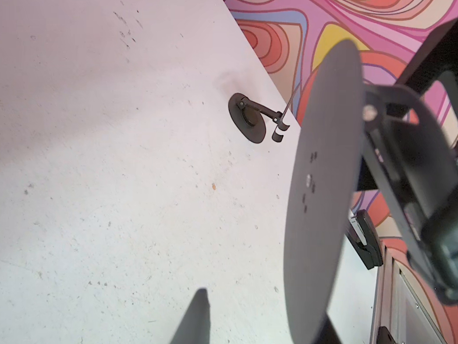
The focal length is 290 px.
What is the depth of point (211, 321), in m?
0.27
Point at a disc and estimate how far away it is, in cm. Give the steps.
Position in the image: (247, 120)
Edge pixels: (229, 99), (264, 137)
Span in the image = √((264 - 229)² + (137 - 99)²) = 52 px
True span ≈ 8.1 cm
Distance = focal length · true span / span in the image = 290 · 8.1 / 52 = 45.2 cm
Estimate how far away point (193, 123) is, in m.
0.37
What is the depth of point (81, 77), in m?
0.29
